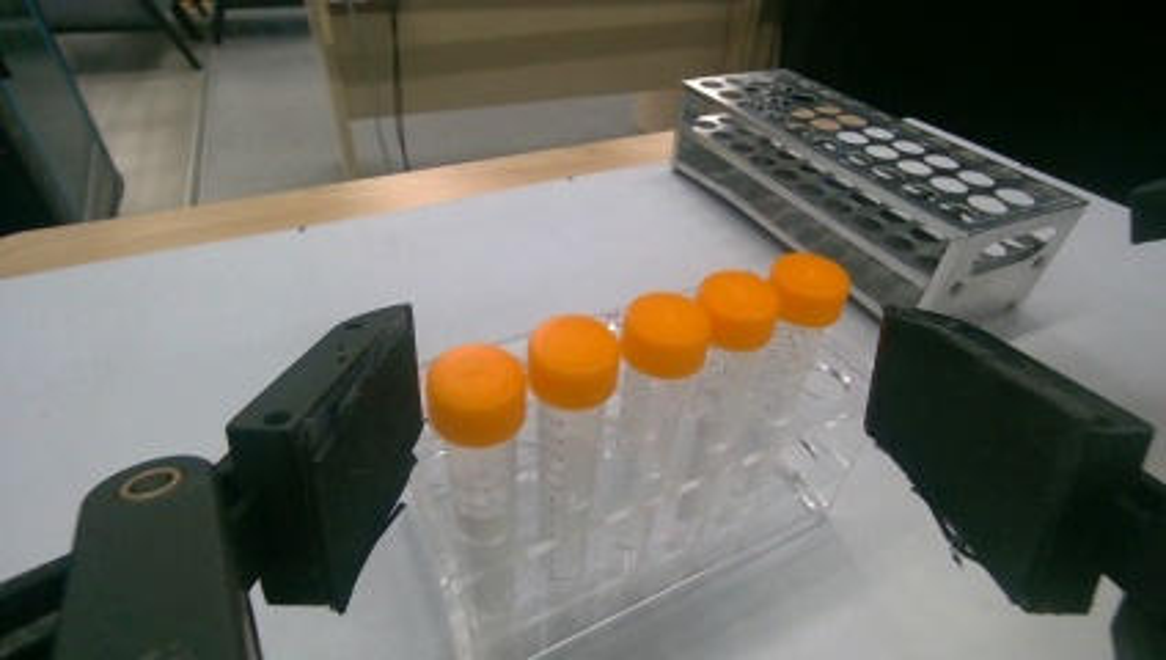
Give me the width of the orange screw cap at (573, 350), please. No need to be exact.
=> My estimate is 2 cm.
